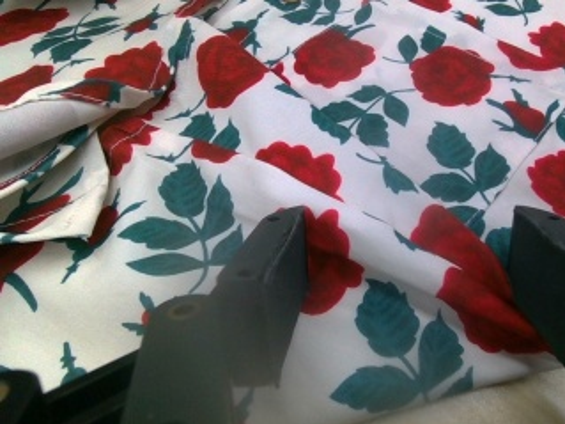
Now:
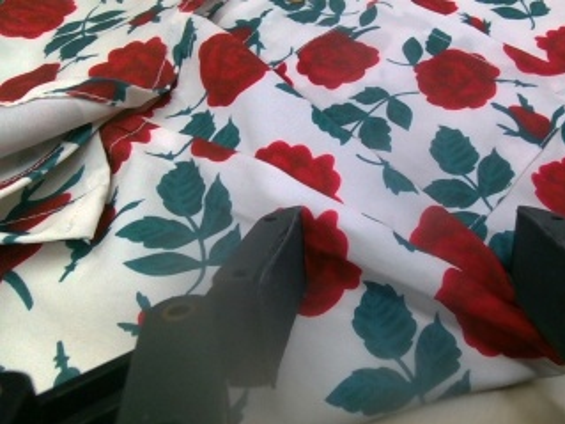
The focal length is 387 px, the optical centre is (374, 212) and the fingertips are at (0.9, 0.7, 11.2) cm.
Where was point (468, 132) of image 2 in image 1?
[464, 128]
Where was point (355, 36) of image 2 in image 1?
[350, 34]
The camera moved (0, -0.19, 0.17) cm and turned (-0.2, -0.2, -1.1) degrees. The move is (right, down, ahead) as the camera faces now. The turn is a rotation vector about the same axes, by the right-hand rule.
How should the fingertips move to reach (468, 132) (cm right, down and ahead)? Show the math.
Same point in image 1: (464, 128)
Lens distortion: small
Without the rotation = (464, 128) rotated by (0.2, 0.2, 1.1) degrees = (467, 128)
Disparity in y = 128 − 132 = -4 px, too small to triangulate
Depth ≈ 13.2 cm
Right of the camera = (x − centre x) × depth / focal length = (468 − 374) × 13.2 / 387 = 3.2 cm
Down from the camera = (y − centre y) × depth / focal length = (132 − 212) × 13.2 / 387 = -2.7 cm
From the fingertips = (right, down, depth) − fingertips = (3.2, -2.7, 13.2) − (0.9, 0.7, 11.2) = (2.3, -3.4, 2.0) cm
Between the fingers? no
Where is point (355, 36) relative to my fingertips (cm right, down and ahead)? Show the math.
Same point in image 1: (350, 34)
Lens distortion: small
Without the rotation = (350, 34) rotated by (0.2, 0.2, 1.1) degrees = (355, 32)
Disparity in y = 32 − 36 = -4 px, too small to triangulate
Depth ≈ 16.1 cm
Right of the camera = (x − centre x) × depth / focal length = (355 − 374) × 16.1 / 387 = -0.8 cm
Down from the camera = (y − centre y) × depth / focal length = (36 − 212) × 16.1 / 387 = -7.3 cm
From the fingertips = (right, down, depth) − fingertips = (-0.8, -7.3, 16.1) − (0.9, 0.7, 11.2) = (-1.7, -8.0, 4.9) cm
Between the fingers? no
